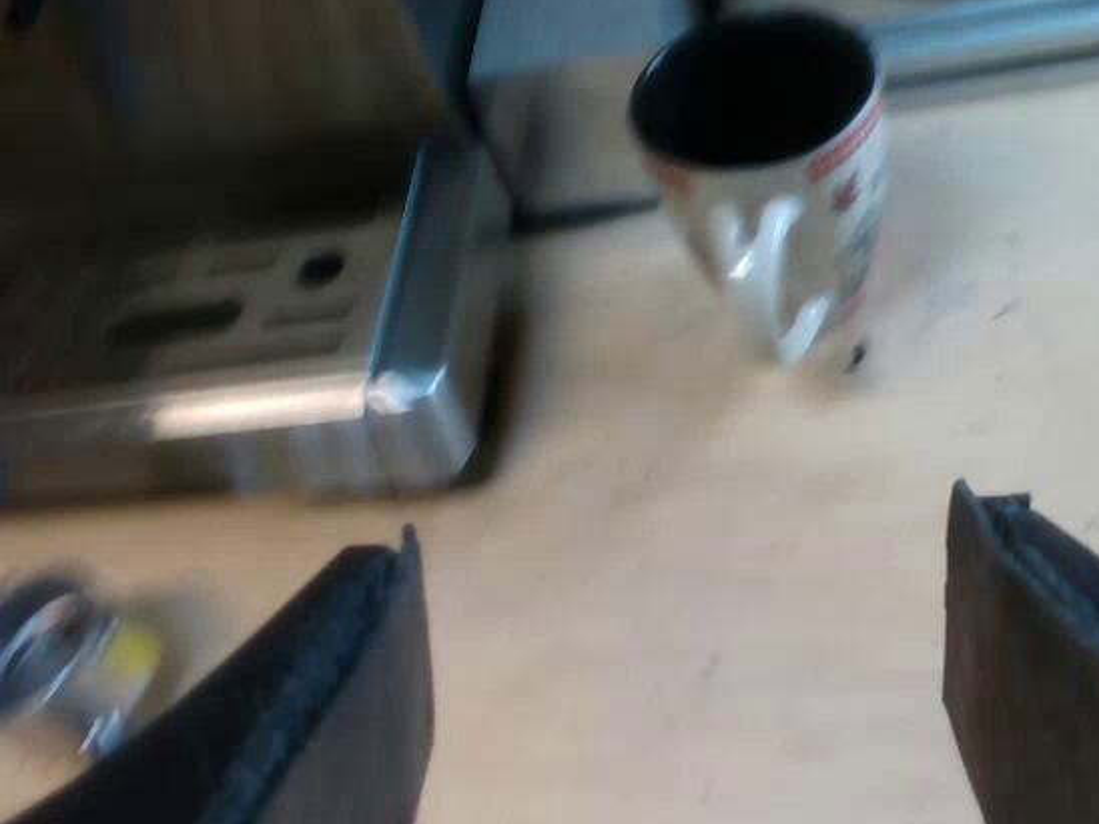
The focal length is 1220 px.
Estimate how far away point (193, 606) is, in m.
0.448
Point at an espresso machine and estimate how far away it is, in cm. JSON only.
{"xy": [221, 405], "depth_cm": 42.5}
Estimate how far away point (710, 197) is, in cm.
38.7
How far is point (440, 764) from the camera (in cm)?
38.4
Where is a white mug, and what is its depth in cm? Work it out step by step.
Location: (813, 225)
Edge pixels: (758, 13), (758, 335)
Apparent size = 335 - 13 = 322 px
Real size: about 11.3 cm
Depth = focal length * real size / apparent size = 1220 * 11.3 / 322 = 42.8 cm
